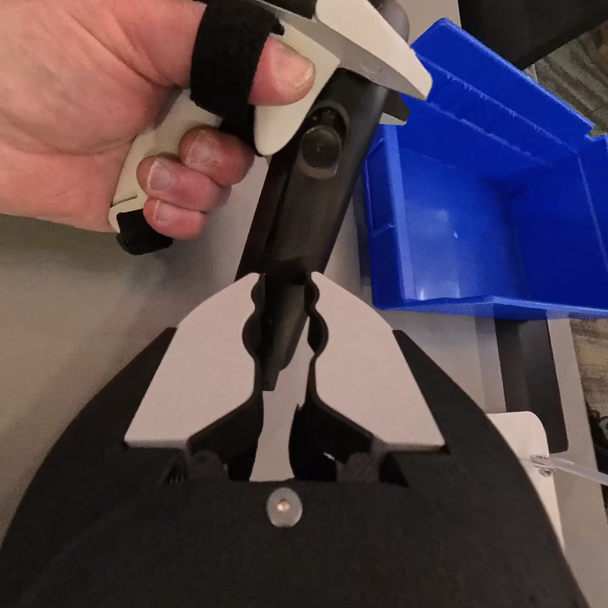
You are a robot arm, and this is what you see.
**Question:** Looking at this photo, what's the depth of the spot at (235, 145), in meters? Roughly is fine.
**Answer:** 0.14 m

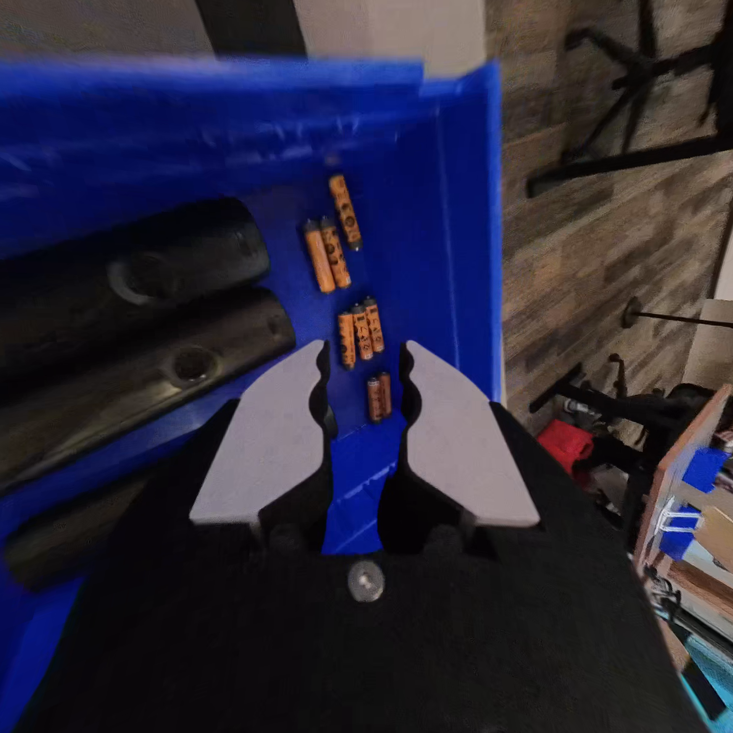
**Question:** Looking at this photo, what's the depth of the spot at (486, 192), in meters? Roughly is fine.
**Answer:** 0.13 m

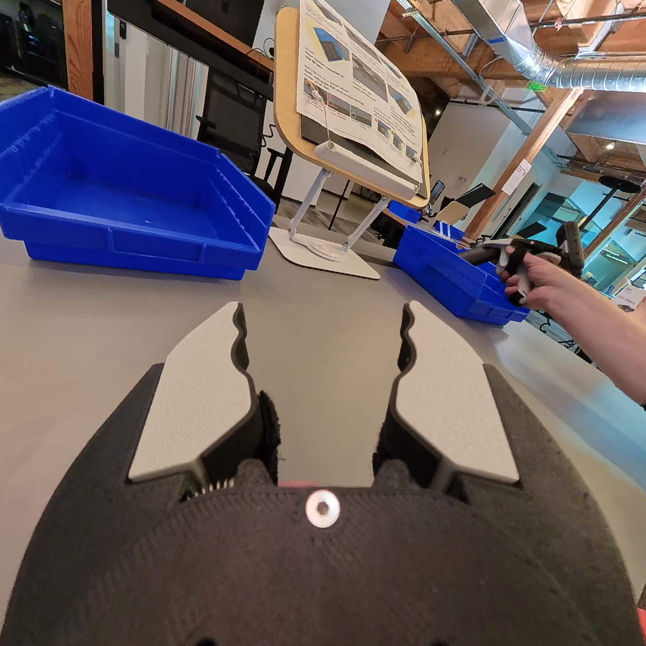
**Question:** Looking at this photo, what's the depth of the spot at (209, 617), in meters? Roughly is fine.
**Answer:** 0.04 m

